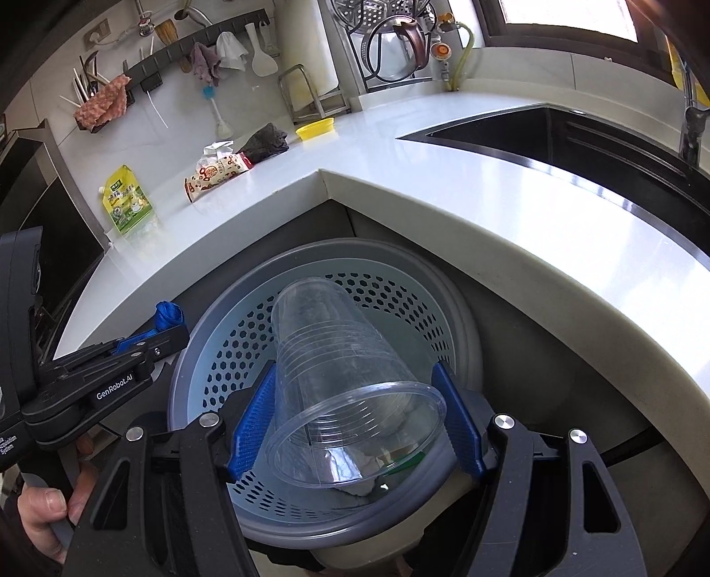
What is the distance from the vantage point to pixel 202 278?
252 mm

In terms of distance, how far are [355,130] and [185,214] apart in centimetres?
28.7

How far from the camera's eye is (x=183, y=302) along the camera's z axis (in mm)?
253

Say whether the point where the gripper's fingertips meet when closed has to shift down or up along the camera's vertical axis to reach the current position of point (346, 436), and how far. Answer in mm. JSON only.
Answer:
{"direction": "down", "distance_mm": 25}

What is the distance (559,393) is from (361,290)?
0.724 ft

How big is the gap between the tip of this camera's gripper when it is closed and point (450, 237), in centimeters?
9.3

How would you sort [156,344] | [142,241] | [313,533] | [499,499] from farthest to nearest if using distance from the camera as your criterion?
1. [142,241]
2. [156,344]
3. [313,533]
4. [499,499]

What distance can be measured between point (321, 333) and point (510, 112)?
0.443 meters

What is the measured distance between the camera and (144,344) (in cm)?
13.4

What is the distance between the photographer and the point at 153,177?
1.830ft

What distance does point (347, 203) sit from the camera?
0.820 feet

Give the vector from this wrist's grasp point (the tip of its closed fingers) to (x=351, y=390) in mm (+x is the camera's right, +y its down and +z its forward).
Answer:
(-2, -11, -52)

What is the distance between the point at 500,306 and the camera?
0.504ft

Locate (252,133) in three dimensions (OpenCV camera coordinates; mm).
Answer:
(-304, -497, 647)

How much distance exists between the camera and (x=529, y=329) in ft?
0.447

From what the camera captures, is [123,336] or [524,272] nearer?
[524,272]

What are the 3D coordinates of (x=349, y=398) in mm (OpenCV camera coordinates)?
(-2, 26, 73)

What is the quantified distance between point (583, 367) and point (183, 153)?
896mm

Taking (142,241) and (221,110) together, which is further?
(221,110)

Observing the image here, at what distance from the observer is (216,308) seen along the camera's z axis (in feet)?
0.862

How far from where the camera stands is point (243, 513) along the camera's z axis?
0.414ft

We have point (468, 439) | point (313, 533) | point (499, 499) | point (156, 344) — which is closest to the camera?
point (499, 499)

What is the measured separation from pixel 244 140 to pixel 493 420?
84.9cm

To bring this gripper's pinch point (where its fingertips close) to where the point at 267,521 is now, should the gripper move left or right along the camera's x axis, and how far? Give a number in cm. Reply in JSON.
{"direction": "left", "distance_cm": 5.6}

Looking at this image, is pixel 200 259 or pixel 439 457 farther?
pixel 200 259

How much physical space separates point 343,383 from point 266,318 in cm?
25.2

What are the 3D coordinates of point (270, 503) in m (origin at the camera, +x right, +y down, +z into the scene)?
(-0.072, 0.167, 0.174)
